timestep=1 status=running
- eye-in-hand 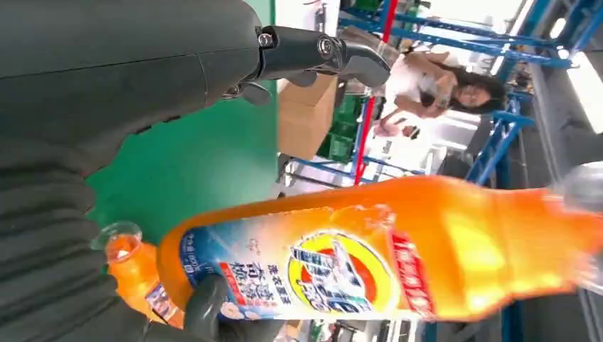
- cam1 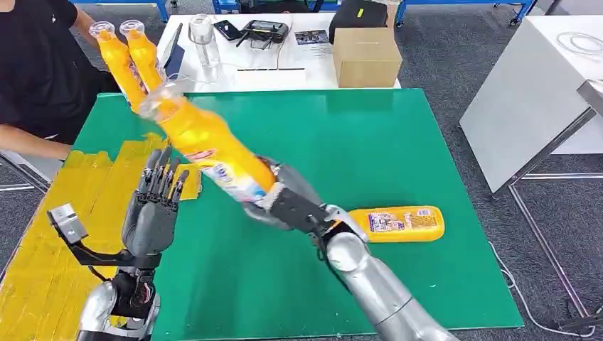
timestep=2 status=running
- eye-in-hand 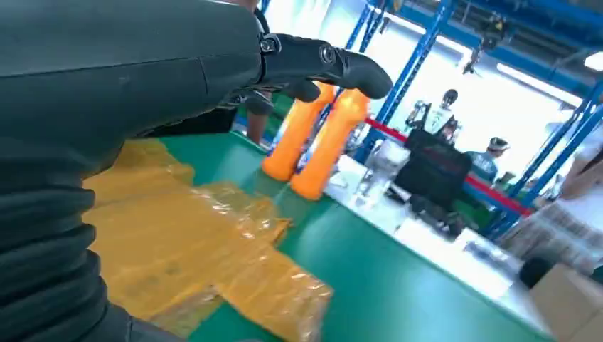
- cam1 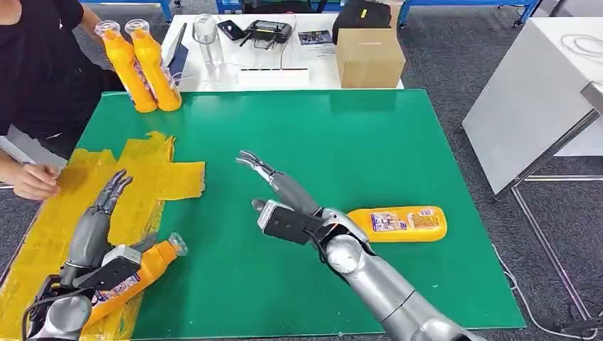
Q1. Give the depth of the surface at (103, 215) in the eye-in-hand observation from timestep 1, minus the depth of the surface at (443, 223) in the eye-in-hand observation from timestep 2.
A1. -21.7 inches

